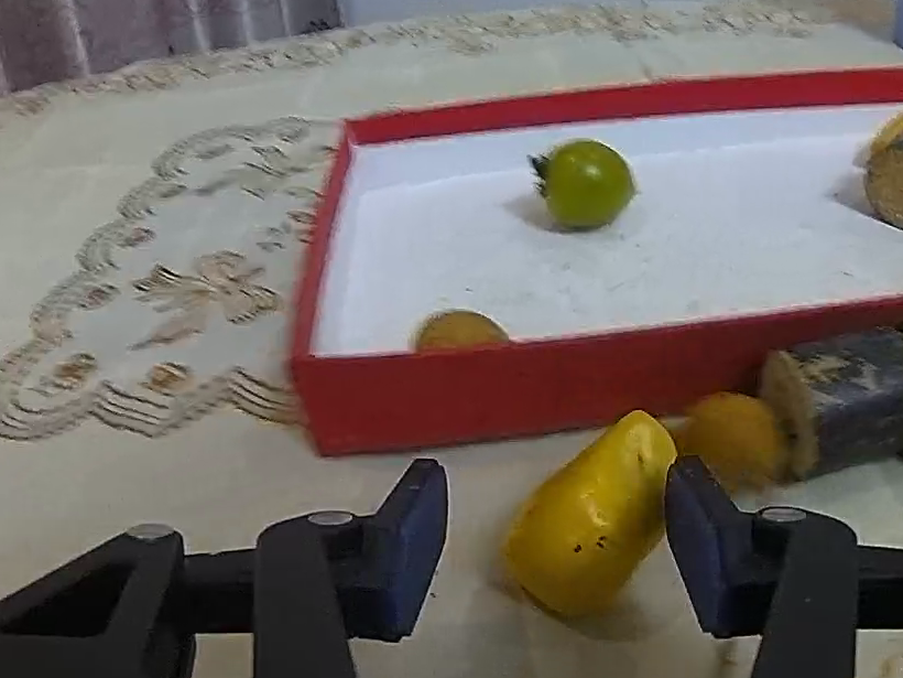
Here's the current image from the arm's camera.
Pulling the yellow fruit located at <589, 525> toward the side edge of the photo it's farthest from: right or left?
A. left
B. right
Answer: A. left
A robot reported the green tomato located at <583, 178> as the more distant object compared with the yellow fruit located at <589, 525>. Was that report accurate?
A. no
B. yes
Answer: B. yes
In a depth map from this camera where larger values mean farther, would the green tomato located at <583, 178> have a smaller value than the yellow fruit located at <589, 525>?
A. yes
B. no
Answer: B. no
